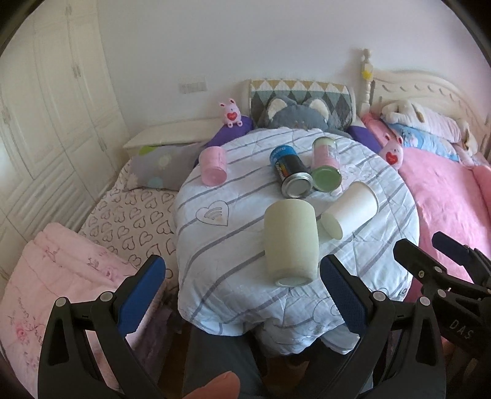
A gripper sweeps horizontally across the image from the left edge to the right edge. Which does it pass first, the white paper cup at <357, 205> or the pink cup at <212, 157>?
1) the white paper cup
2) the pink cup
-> 2)
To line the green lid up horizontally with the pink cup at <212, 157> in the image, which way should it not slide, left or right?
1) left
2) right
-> 2)
